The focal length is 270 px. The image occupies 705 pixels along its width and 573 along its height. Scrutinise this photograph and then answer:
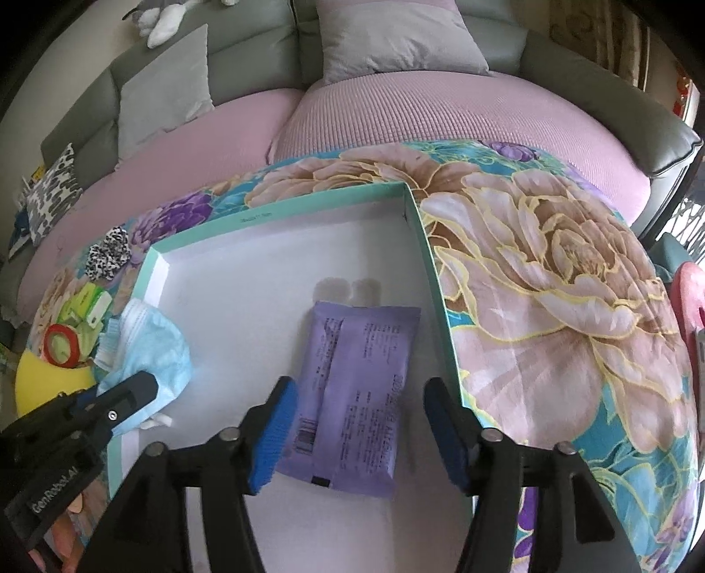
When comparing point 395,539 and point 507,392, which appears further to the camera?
point 507,392

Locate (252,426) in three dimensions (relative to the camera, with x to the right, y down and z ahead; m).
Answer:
(-0.036, 0.039, 0.081)

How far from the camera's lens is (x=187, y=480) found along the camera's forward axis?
60mm

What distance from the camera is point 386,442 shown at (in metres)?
0.117

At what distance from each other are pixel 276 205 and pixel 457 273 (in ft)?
0.456

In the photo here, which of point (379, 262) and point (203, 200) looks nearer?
point (379, 262)

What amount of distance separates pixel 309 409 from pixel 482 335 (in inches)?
4.30

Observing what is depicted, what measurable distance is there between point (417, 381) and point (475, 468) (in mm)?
77

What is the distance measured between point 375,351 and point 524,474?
95 mm

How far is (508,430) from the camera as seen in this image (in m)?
0.126

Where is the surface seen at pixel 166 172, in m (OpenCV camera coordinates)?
(-0.355, -0.257, 0.362)

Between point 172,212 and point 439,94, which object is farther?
point 439,94

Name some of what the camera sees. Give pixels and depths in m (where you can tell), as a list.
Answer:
- mask (154, 344)
- flat purple pack (353, 397): 0.129 m
- tray (273, 212): 0.189 m

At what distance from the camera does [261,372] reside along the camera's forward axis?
0.157m

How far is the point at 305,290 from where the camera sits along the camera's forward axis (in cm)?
17.8

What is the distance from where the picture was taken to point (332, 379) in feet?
0.440

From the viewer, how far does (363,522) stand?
11.1cm

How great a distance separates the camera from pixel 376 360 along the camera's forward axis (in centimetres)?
13.7
